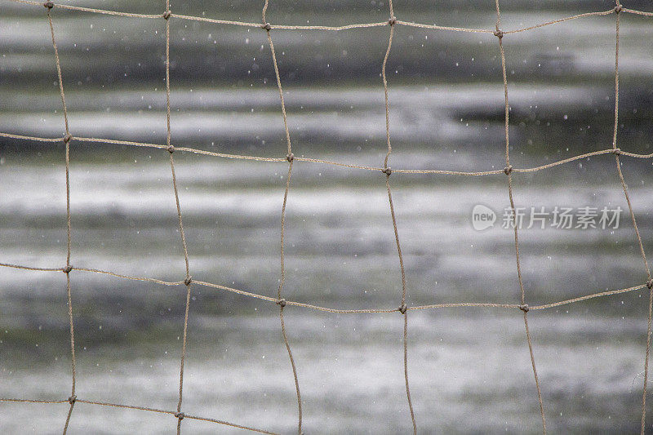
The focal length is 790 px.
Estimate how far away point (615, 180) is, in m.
0.756
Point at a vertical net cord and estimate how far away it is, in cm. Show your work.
Pixel: (394, 225)
Opposite edges: (391, 0), (414, 431)
Size in pixels = √((414 - 391)² + (431 - 0)²) = 432 px
Real size ≈ 38.9 cm
Distance = focal length × real size / size in pixels = 790 × 38.9 / 432 = 71.1 cm
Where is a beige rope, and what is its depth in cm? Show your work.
Pixel: (67, 268)
Opposite edges: (51, 3), (67, 431)
Size in pixels = √((67 - 51)² + (431 - 3)²) = 428 px
Real size ≈ 39.1 cm
Distance = focal length × real size / size in pixels = 790 × 39.1 / 428 = 72.2 cm
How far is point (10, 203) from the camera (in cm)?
76.5
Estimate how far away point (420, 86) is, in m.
0.758
